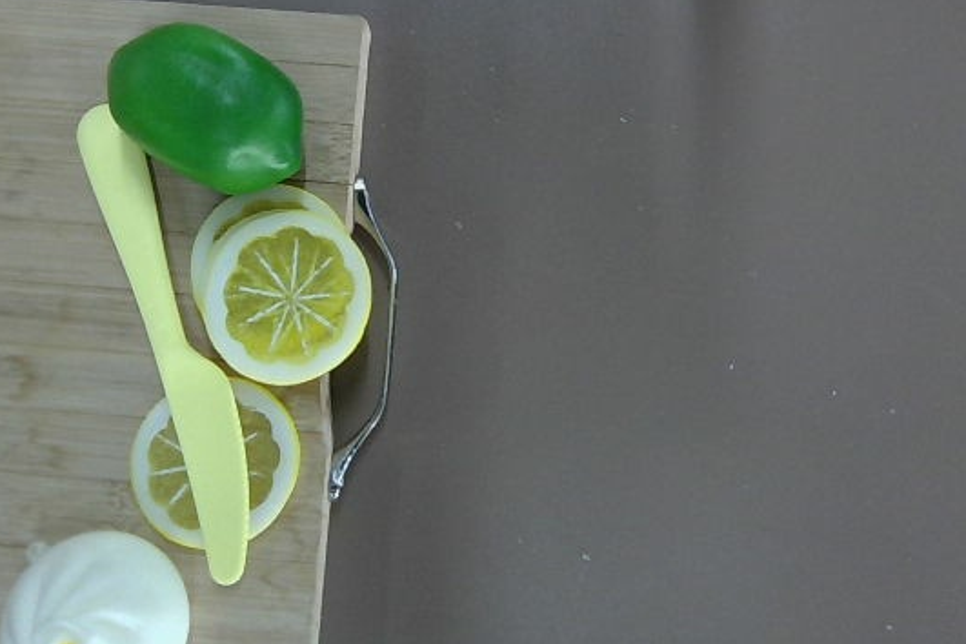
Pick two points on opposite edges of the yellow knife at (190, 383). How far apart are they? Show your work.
Physical size ≈ 16.9 cm
Edges: (105, 105), (245, 559)
Size in pixels = √((245 - 105)² + (559 - 105)²) = 475 px
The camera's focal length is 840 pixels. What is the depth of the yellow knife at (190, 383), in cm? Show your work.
Distance = focal length × physical size / size in pixels = 840 × 16.9 / 475 = 29.9 cm
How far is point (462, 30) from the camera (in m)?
0.335
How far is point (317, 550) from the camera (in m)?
0.295
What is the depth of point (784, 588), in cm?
30.7
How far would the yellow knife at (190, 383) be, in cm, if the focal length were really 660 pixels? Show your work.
Distance = focal length × physical size / size in pixels = 660 × 16.9 / 475 = 23.5 cm
